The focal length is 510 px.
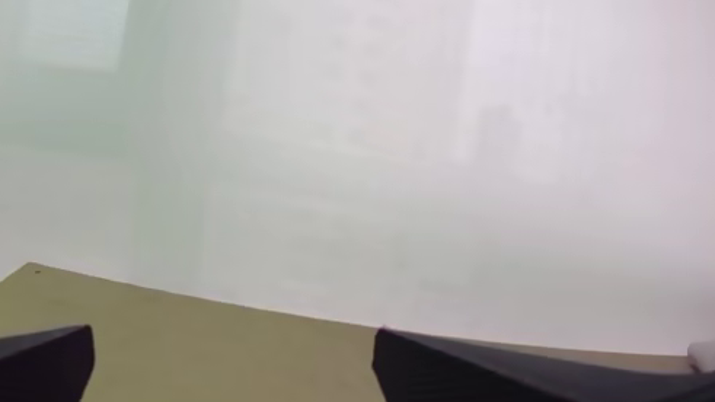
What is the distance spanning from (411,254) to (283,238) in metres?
0.16

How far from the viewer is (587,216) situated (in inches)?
26.27

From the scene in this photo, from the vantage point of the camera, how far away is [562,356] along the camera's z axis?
24.86 inches

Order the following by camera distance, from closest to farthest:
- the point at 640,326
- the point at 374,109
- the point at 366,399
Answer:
the point at 366,399
the point at 374,109
the point at 640,326

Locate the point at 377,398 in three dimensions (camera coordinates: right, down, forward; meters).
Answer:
(0.024, 0.170, 0.417)

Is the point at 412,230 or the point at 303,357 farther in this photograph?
the point at 412,230

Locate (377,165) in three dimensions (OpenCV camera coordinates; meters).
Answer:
(0.024, -0.041, 0.588)

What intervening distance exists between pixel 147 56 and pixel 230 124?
4.86 inches

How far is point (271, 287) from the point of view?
578mm

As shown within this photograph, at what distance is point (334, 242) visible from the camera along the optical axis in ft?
1.93

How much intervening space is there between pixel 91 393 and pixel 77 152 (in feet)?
1.02

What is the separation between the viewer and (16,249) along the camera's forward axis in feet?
1.65

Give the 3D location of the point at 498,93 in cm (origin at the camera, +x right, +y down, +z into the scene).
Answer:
(18.3, -13.2, 61.1)

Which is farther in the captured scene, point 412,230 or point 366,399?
point 412,230

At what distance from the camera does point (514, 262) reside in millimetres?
647

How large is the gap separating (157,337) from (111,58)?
12.37 inches

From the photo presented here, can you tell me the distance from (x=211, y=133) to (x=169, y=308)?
0.651ft

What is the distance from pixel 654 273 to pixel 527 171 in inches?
12.64

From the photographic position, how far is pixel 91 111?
504 mm

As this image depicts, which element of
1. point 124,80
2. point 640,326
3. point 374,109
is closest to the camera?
point 124,80

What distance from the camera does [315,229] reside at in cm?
58.1

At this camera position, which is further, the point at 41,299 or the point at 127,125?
the point at 127,125

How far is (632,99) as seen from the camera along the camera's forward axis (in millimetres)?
663
